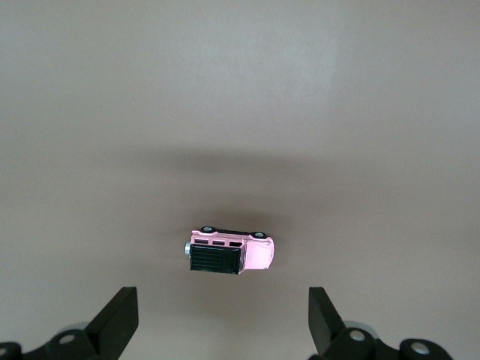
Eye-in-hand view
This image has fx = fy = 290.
Question: Tell me the along-axis distance from the gripper's tips to the pink jeep toy at column 227, row 251.
Answer: 24.6 centimeters

